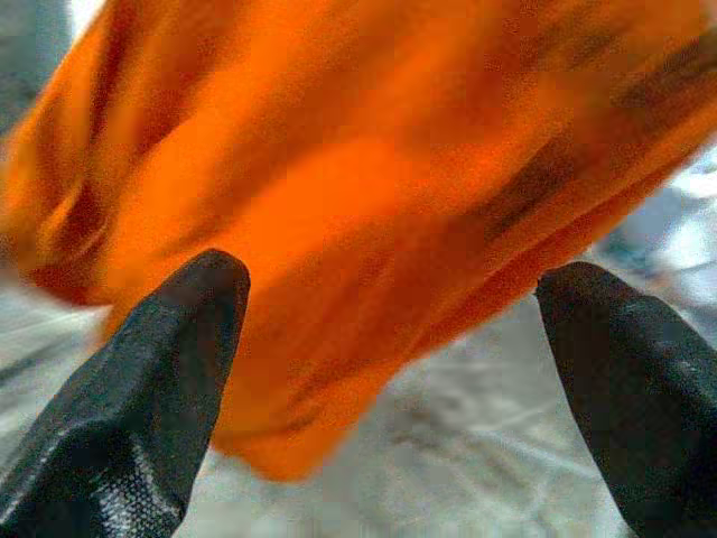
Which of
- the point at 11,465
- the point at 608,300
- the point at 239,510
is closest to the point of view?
the point at 11,465

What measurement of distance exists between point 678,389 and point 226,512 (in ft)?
2.917

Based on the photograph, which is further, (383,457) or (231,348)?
(383,457)

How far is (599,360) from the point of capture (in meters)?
0.077

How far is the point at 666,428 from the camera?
6.1 centimetres

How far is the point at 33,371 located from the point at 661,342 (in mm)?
941

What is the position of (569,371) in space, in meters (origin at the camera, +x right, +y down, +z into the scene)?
(0.041, 0.021, 0.088)

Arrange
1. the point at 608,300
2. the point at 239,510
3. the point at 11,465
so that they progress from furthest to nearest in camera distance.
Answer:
1. the point at 239,510
2. the point at 608,300
3. the point at 11,465

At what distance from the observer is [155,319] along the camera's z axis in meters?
0.067

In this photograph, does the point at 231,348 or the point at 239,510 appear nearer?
the point at 231,348

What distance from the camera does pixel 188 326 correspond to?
0.067 m

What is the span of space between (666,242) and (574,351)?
31.8cm

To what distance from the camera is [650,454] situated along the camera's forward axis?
0.065 m

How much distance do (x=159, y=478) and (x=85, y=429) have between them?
13 millimetres

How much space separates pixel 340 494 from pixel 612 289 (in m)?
0.902

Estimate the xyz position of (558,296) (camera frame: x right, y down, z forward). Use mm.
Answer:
(40, 6, 92)

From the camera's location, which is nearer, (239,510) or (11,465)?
(11,465)

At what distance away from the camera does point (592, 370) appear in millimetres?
80

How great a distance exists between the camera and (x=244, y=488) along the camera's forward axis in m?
0.811

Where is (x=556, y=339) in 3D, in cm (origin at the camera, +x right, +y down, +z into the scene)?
(4.1, 1.5, 9.4)

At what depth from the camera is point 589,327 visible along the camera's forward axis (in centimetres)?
8.0

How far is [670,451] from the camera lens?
0.061 metres

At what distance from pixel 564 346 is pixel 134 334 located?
0.255ft
